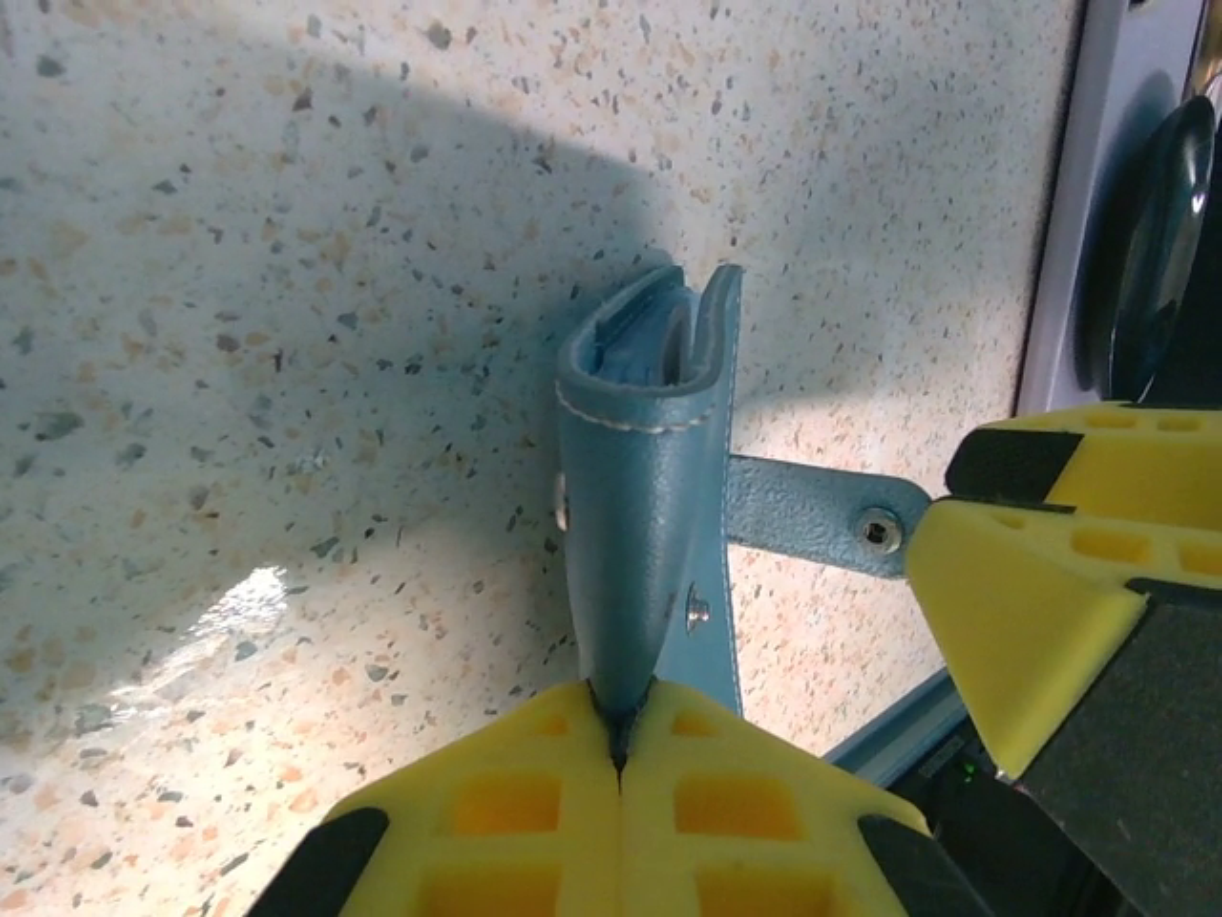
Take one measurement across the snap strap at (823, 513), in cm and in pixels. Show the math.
Actual span: about 1.8 cm
Edge pixels: (815, 563), (831, 471)
Apparent span = sqrt((831 - 815)^2 + (563 - 471)^2) = 93 px
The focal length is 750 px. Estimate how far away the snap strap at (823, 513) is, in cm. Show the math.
Distance from the camera = focal length * actual span / apparent span = 750 * 1.8 / 93 = 14.5 cm
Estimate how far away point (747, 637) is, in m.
0.21
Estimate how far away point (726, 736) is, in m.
0.08
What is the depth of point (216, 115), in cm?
8.7
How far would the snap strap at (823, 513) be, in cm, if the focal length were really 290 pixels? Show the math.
Distance from the camera = focal length * actual span / apparent span = 290 * 1.8 / 93 = 5.6 cm
